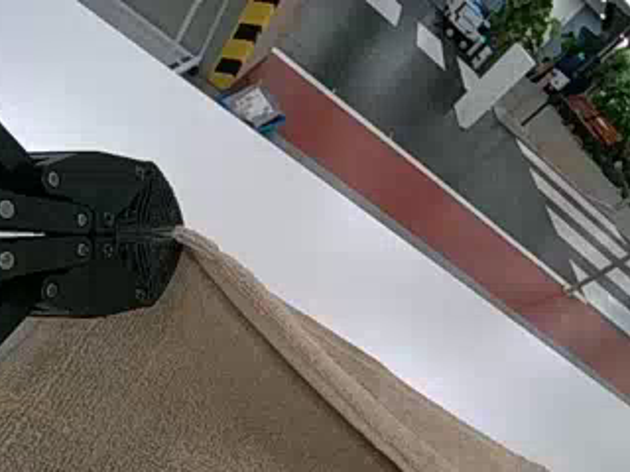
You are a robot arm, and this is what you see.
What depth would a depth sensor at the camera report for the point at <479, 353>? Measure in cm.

43.3

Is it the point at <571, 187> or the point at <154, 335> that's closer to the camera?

point at <154, 335>

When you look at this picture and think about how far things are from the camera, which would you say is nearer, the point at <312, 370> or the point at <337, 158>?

point at <312, 370>

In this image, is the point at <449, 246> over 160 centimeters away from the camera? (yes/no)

Yes

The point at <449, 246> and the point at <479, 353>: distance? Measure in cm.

219.2

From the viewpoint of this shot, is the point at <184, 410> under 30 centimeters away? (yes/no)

Yes

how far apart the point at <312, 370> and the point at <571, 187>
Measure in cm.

705.7

